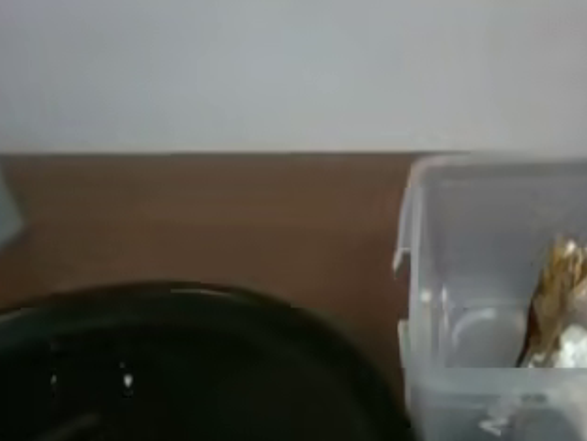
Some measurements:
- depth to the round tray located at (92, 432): 9.5 cm
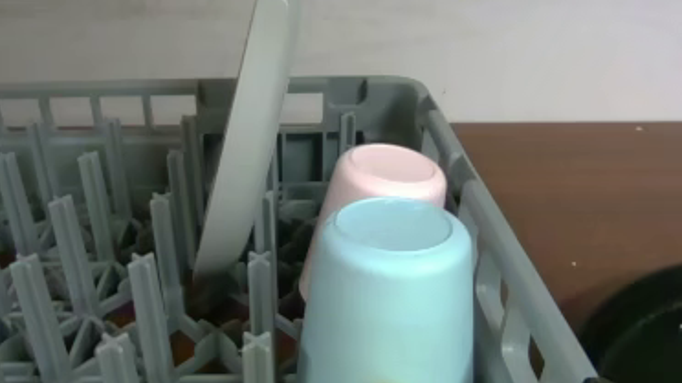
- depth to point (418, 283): 20.4 cm
